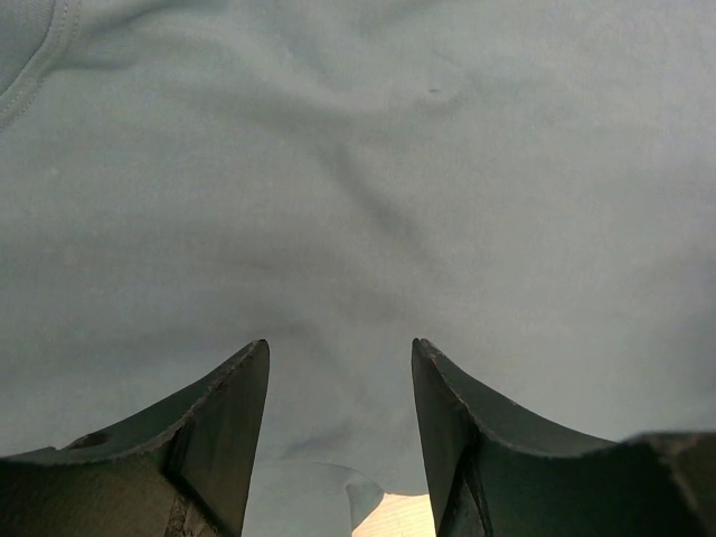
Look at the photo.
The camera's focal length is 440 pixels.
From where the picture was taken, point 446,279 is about 24.9 centimetres away.
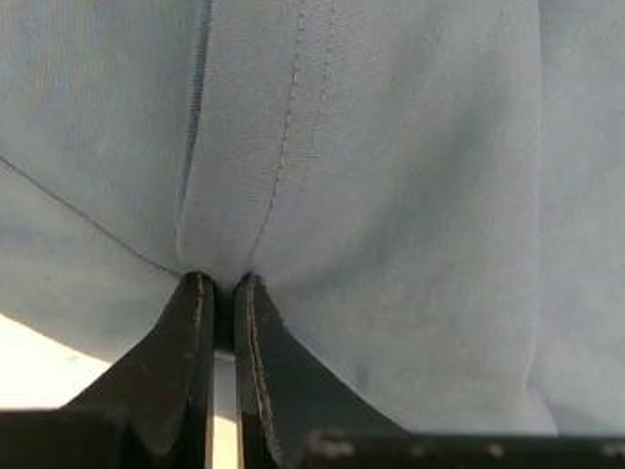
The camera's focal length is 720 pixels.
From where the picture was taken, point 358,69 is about 14.7 centimetres away.
